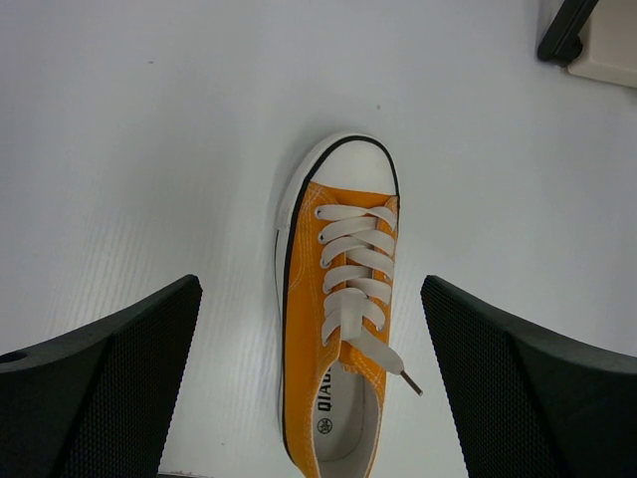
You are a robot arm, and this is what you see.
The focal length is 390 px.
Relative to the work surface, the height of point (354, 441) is 2.8 cm.
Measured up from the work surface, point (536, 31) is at 0.0 cm.
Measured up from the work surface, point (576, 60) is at 1.8 cm.
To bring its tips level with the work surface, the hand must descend 15.2 cm.
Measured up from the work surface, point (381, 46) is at 0.0 cm.
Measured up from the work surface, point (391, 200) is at 4.2 cm.
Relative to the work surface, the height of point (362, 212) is 5.0 cm.
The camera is 29.8 cm above the work surface.
